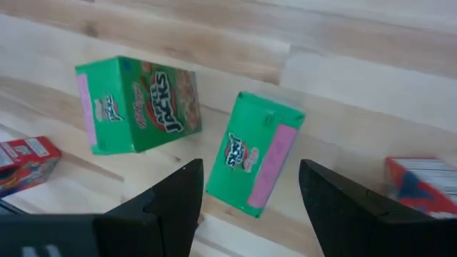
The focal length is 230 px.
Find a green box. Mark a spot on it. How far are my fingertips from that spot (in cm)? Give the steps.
Where the fingertips would meet: pixel (253, 169), depth ≈ 10.9 cm
Green box: pixel (265, 122), depth ≈ 13.6 cm
Ahead = object depth − fingertip depth = 13.6 − 10.9 = 2.7 cm
Right of the fingertips ≈ 1.0 cm
Down from the fingertips ≈ -2.3 cm
Distance = √(ahead² + right² + down²) = √(2.7² + 1.0² + (-2.3)²) = 3.7 cm
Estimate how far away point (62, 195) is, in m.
0.385
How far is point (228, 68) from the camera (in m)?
0.270
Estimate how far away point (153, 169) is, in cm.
32.2
